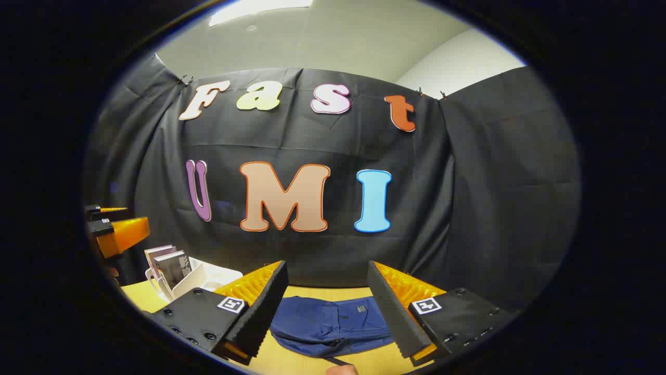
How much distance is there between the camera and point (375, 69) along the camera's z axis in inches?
48.01

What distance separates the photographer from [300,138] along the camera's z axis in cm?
63.5

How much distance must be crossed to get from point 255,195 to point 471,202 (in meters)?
0.941

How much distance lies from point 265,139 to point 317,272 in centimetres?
68.5

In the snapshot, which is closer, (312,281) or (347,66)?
(312,281)

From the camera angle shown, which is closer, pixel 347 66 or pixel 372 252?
pixel 372 252

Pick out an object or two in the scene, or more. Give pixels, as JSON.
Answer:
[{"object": "white ceiling", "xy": [333, 41]}]

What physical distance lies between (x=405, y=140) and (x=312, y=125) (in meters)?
0.435

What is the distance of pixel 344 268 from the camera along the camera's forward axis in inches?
26.37

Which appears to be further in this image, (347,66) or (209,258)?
(347,66)

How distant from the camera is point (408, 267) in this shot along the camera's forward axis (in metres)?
0.686

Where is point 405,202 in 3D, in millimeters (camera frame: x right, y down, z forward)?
(321, 53, 696)

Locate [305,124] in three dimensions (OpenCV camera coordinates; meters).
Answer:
(-0.117, -0.317, 0.636)

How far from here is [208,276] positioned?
1.199 feet

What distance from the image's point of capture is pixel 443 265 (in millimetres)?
627

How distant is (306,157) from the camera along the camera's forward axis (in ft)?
2.102

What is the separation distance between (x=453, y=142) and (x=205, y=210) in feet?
4.281

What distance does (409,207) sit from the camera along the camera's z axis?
692 mm
